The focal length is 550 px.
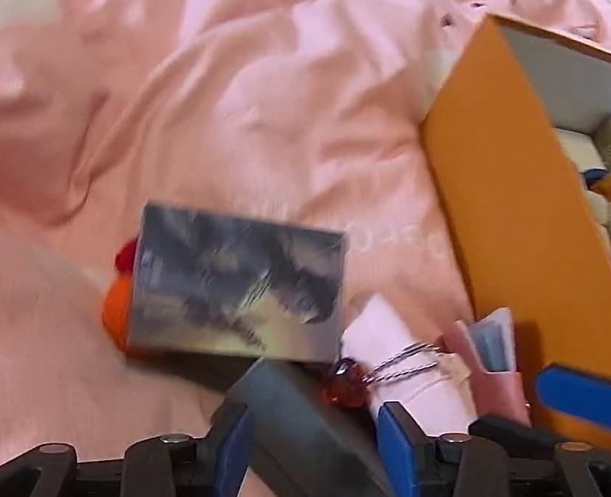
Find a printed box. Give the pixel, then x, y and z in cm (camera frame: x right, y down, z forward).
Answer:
(239,286), at (-2.6, 1.5, 21.6)

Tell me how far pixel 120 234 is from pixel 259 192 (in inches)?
3.12

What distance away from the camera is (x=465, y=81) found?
0.34 m

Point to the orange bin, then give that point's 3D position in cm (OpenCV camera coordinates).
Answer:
[518,249], at (11.7, -0.1, 28.8)

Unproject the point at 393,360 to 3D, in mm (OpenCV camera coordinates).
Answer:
(35, 44, 214)

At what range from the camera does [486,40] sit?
319 mm

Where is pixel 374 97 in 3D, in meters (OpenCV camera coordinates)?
(0.047, -0.104, 0.366)

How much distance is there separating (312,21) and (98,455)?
33.7 centimetres

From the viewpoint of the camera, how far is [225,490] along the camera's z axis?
10.3 cm

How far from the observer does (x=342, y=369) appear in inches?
8.49

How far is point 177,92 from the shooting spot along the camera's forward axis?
308 mm

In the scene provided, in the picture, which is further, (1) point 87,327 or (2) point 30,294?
(1) point 87,327

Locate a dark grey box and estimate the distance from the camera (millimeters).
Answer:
(313, 456), 183 millimeters

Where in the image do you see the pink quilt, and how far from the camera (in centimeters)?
[20, 88], 23.3 centimeters

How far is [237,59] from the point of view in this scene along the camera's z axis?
13.14 inches

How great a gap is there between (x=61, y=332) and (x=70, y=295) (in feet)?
0.10

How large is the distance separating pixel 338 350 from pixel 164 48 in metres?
0.24

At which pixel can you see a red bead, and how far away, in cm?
(346, 387), 20.9 cm

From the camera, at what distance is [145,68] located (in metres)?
0.33

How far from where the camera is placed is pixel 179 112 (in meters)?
0.30

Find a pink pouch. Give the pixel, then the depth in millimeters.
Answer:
[421,397], 208 millimeters

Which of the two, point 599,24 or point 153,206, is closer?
point 153,206

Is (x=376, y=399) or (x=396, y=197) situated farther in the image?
(x=396, y=197)
